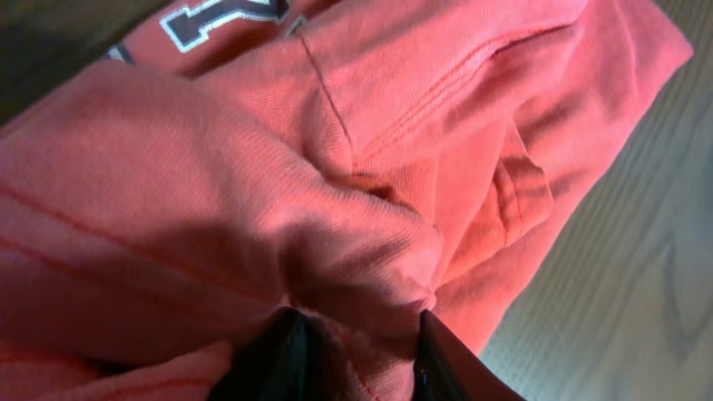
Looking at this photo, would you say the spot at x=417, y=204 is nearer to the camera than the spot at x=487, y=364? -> Yes
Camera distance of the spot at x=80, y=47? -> The spot at x=80, y=47 sits about 4.1 inches away.
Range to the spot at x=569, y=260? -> Estimated at 6.6 inches.
